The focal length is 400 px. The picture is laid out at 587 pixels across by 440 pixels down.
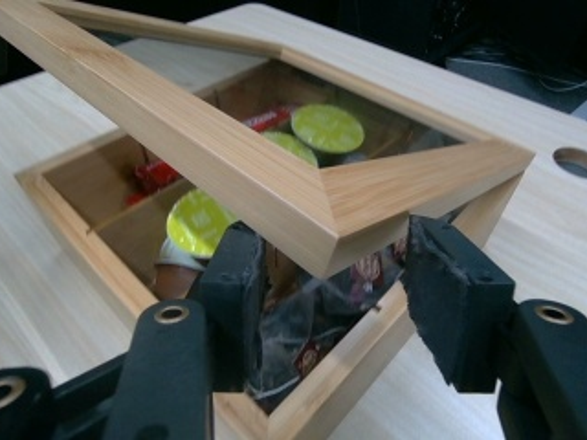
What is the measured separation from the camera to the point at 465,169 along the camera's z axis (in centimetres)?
16.9

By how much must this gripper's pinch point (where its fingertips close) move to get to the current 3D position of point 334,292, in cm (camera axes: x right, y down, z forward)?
(1.1, 3.2, 9.9)

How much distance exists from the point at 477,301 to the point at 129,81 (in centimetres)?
12.4

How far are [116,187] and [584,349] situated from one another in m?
0.297

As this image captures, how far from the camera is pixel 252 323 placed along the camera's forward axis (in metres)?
0.075

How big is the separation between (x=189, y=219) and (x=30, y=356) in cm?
13.9

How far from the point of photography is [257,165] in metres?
0.093

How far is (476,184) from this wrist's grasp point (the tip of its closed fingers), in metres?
0.085

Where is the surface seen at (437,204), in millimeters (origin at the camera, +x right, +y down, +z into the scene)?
(47, -5, 129)

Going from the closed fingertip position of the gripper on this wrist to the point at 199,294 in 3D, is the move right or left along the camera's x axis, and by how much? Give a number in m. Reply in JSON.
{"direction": "left", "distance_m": 0.028}

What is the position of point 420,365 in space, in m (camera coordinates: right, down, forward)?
(0.078, 0.089, 0.240)

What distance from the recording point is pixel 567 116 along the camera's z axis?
17.20 inches

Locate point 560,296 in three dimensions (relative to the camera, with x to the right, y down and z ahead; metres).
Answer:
(0.188, 0.054, 0.274)

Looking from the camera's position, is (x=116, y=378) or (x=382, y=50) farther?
(x=382, y=50)

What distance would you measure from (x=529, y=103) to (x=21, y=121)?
1.841ft

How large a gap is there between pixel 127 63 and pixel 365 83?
202 mm

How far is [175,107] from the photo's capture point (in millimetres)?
118

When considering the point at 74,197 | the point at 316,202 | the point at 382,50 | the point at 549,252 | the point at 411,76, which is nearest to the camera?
the point at 316,202

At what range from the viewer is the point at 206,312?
0.069m

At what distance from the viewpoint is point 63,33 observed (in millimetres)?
170

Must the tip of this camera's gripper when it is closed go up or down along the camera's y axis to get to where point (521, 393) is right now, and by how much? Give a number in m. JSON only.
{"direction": "down", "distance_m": 0.022}

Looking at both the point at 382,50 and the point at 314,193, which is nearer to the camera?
the point at 314,193

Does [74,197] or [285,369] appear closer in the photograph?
[285,369]

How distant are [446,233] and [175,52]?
0.735 feet

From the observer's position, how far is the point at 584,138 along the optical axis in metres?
0.407

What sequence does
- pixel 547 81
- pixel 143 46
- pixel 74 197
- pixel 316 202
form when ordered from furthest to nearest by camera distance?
pixel 547 81 > pixel 74 197 > pixel 143 46 > pixel 316 202

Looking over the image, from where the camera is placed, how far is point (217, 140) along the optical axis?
9.9 centimetres
